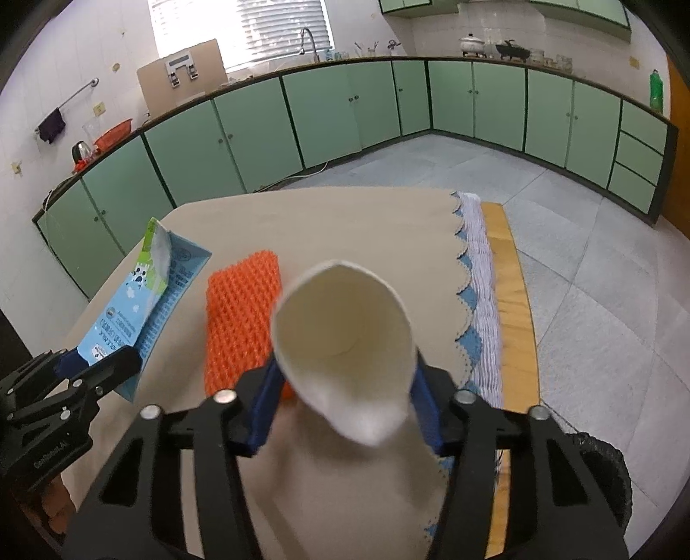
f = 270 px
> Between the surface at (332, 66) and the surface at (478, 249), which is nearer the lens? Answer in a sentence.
The surface at (478, 249) is nearer the lens.
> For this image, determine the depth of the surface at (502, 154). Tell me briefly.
Depth: 1.58 m.
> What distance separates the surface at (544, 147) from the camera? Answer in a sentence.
It's 1.29 m away.
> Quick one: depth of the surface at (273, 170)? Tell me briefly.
Around 1.53 m.
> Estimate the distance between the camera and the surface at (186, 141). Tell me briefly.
Depth: 1.11 m.
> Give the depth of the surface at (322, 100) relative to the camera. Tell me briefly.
Roughly 1.40 m from the viewpoint.
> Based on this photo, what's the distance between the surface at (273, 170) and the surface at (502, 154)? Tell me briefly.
About 1.65 m.
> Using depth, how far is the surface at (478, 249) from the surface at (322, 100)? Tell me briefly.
Estimated: 1.68 m.
